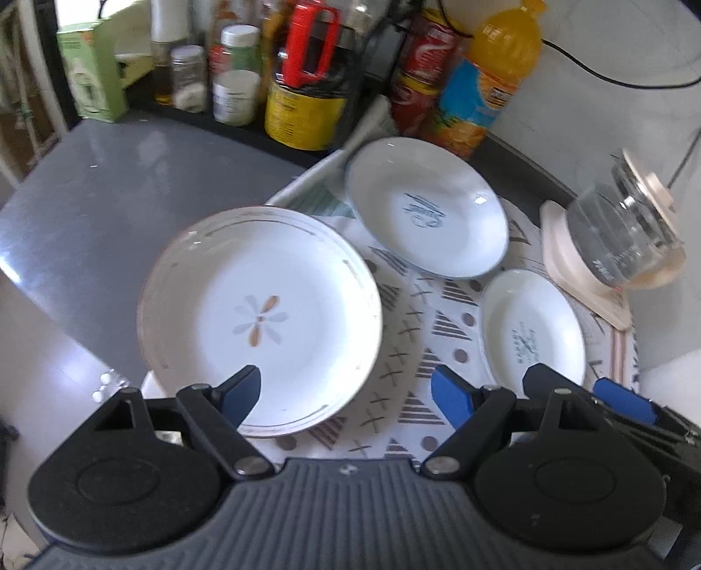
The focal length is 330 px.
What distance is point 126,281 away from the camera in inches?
10.58

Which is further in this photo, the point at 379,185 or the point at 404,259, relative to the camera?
the point at 379,185

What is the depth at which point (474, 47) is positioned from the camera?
28.3cm

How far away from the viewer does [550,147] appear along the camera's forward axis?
410mm

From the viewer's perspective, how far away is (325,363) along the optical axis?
0.894ft

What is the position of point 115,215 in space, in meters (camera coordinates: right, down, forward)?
(-0.261, -0.086, 0.291)

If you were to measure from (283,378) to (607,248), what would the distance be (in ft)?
1.36

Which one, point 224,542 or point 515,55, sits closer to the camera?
point 224,542

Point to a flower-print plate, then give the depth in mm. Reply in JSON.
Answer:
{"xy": [258, 320], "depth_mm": 279}

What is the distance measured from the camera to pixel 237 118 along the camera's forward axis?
35.4 cm

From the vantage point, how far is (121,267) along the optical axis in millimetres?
272

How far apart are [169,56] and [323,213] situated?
0.30 m

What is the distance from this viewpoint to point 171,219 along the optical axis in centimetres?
30.5

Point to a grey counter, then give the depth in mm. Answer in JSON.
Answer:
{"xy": [109, 197], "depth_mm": 296}

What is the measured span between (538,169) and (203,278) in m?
0.51

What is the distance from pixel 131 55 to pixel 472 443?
21.98 inches

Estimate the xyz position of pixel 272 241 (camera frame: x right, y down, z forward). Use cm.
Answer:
(-7.1, -4.8, 30.1)

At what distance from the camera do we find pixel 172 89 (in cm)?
33.0

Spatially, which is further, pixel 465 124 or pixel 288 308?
pixel 465 124
